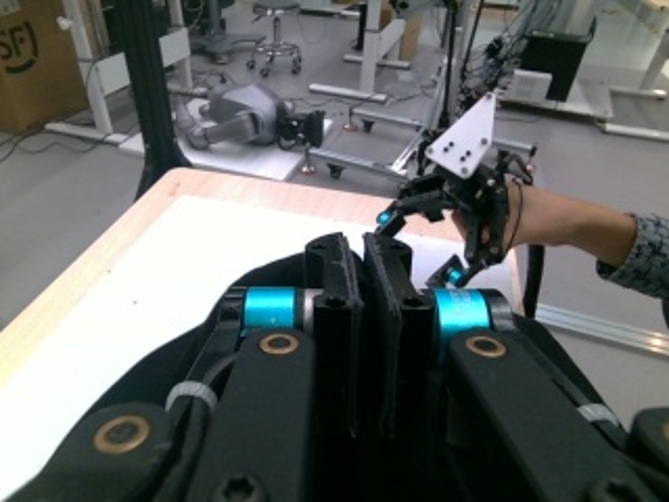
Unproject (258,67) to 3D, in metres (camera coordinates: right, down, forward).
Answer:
(-0.563, -1.342, 3.293)

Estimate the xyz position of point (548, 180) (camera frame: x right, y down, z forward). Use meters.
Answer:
(0.992, -0.326, 2.158)

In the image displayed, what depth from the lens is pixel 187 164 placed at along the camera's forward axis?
1.56 m

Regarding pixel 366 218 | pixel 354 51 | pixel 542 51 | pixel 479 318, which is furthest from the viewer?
pixel 354 51

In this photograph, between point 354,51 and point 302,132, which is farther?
point 354,51

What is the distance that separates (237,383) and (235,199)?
27.51 inches

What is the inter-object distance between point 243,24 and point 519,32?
230.8 cm

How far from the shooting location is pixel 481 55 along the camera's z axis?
3.19 m

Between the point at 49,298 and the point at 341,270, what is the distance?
0.57m

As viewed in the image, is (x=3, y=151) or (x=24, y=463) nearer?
(x=24, y=463)

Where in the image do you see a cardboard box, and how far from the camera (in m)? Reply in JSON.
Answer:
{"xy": [11, 53], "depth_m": 2.097}

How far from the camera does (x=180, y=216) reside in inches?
26.30

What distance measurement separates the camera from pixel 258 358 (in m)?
0.07

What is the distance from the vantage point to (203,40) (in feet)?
11.34

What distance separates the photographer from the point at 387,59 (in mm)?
3425

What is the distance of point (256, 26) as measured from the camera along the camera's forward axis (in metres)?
3.87

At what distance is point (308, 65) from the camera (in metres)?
3.38

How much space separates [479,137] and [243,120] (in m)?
1.78
